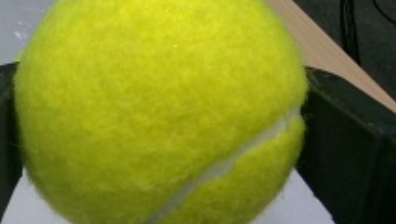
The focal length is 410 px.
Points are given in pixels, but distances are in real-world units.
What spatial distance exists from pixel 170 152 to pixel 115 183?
12 mm

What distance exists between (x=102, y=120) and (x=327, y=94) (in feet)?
0.158

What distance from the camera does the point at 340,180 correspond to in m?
0.087

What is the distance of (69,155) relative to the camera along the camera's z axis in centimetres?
7.4

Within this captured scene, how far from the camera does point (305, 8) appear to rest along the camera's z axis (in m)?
1.503

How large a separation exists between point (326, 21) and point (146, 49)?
4.974 ft

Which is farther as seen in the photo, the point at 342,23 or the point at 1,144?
the point at 342,23

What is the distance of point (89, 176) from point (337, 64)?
44.3 cm

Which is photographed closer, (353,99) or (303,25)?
(353,99)

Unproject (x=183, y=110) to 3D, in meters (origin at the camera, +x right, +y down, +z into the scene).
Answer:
(-0.003, 0.000, 0.072)

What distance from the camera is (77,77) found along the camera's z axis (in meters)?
0.072

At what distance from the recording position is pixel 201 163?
2.95 inches

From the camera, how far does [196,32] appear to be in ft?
0.242

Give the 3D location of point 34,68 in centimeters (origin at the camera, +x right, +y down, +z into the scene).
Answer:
(-3.3, -0.9, 7.7)

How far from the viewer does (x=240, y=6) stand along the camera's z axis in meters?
0.081

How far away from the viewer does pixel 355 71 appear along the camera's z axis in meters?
0.479

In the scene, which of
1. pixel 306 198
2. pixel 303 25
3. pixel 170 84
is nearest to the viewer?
pixel 170 84
